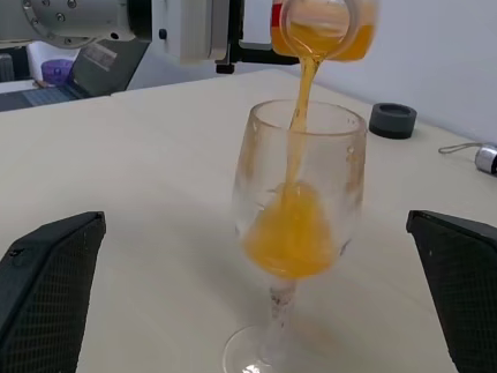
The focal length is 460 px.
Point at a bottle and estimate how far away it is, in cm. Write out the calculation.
Position in the image: (325, 12)
Endpoints: (272, 9), (376, 20)
Size in pixels = sqrt((376 - 272)^2 + (20 - 9)^2) = 105 px
True size ≈ 5.6 cm
Distance = focal length * true size / size in pixels = 460 * 5.6 / 105 = 24.5 cm
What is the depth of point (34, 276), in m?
0.07
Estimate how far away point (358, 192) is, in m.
0.25
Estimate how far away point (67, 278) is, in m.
0.08
